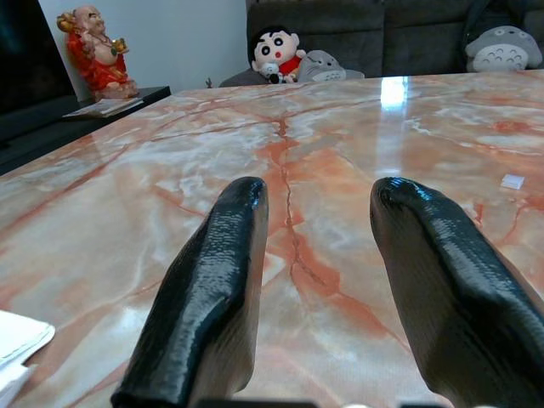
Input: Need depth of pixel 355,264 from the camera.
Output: 8.9 in
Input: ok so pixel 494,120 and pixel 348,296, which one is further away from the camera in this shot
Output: Pixel 494,120
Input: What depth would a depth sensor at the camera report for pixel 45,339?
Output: 7.8 in
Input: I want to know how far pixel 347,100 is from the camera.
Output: 23.3 in
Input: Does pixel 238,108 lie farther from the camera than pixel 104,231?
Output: Yes
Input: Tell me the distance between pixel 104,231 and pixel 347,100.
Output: 17.7 in
